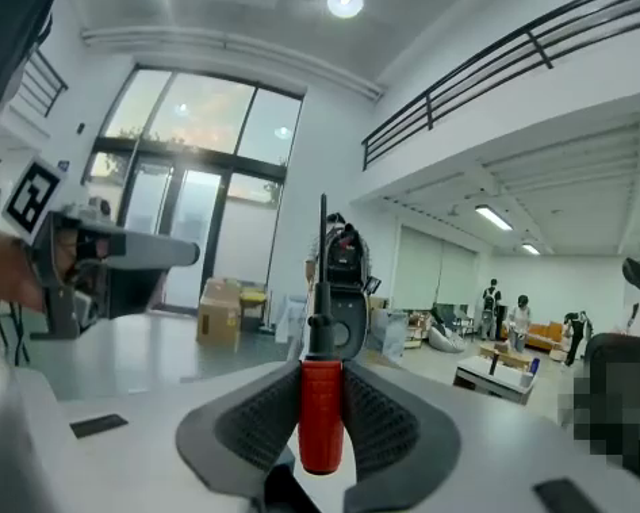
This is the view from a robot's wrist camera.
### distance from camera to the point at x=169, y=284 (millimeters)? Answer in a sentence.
The distance between the lens and the point at x=169, y=284 is 2786 mm.

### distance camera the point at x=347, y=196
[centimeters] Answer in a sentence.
In camera coordinates, the point at x=347, y=196 has a depth of 349.0 cm.

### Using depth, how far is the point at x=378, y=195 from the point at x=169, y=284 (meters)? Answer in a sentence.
The direct distance between the point at x=378, y=195 and the point at x=169, y=284 works out to 3.572 m.

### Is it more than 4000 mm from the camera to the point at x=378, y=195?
No.

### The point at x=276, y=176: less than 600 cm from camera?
Yes.

